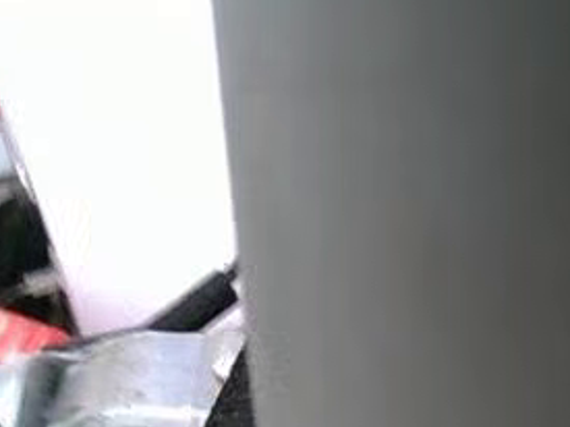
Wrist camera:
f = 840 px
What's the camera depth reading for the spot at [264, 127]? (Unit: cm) 5.3 cm.
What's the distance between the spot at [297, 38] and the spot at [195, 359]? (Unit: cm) 18.8 cm.
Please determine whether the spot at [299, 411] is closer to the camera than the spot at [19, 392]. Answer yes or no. Yes.
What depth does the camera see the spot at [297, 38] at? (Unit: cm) 4.9 cm.
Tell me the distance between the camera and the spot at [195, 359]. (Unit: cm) 22.9 cm.
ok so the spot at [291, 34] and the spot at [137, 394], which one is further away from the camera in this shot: The spot at [137, 394].
